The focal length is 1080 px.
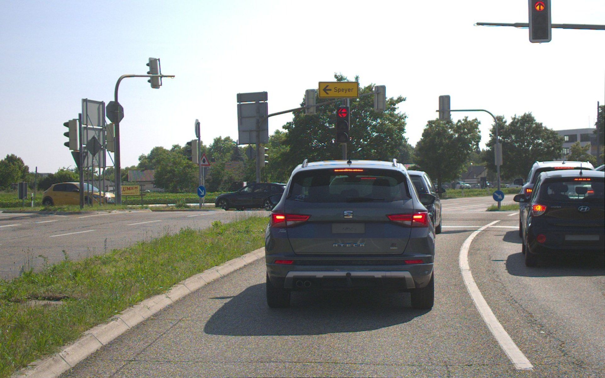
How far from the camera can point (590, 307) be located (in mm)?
11995

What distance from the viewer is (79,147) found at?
132 feet

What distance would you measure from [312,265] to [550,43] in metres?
22.2

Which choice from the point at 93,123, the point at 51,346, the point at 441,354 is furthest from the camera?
the point at 93,123

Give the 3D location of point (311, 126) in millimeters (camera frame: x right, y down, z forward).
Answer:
(776, -3994, 74257)

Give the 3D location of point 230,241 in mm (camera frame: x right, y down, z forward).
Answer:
(-1296, 1035, 19934)

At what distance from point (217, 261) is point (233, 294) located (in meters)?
2.46

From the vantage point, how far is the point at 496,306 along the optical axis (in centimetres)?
1191

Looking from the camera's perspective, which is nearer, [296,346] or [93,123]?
[296,346]

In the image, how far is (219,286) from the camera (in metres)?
13.9

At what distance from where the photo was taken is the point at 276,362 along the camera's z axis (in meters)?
8.49

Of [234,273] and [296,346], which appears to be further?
[234,273]

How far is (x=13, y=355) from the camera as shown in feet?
25.4

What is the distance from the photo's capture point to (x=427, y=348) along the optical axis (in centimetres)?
921

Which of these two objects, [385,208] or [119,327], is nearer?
[119,327]

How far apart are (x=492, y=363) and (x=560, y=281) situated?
6458 mm

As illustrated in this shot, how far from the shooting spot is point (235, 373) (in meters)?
8.11

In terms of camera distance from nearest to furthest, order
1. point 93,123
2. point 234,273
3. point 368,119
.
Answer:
point 234,273 → point 93,123 → point 368,119

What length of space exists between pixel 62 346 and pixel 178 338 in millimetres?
1423

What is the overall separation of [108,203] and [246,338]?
33.9 m

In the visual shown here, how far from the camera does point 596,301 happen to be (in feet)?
40.4

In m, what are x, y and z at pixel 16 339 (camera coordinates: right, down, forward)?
(-2.09, 1.13, 7.95)

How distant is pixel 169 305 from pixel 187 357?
3010mm
